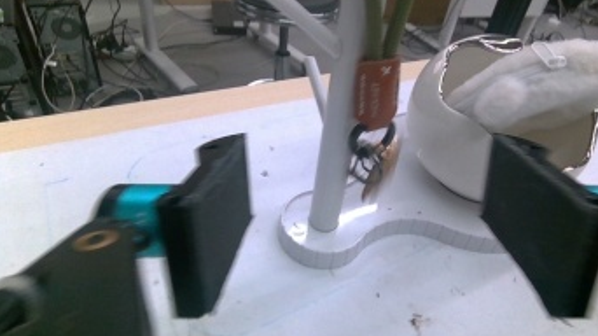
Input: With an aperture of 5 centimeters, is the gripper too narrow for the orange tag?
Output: no
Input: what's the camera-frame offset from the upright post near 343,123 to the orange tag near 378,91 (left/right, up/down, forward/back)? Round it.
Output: right by 2 centimeters, up by 1 centimeter, back by 2 centimeters
